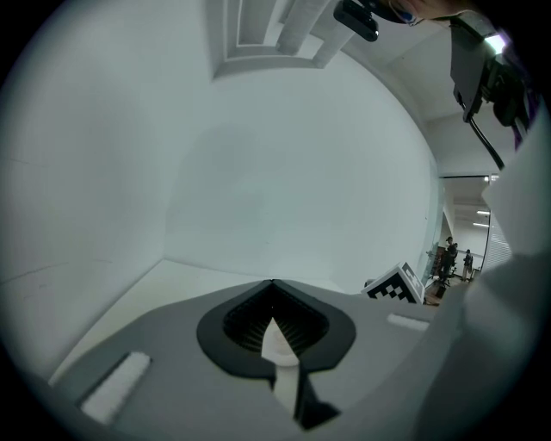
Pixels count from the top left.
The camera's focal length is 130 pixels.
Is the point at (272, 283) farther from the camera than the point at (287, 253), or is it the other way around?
the point at (287, 253)
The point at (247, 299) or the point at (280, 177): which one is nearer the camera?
the point at (247, 299)
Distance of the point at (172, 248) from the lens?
17 inches
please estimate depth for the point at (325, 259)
24 inches
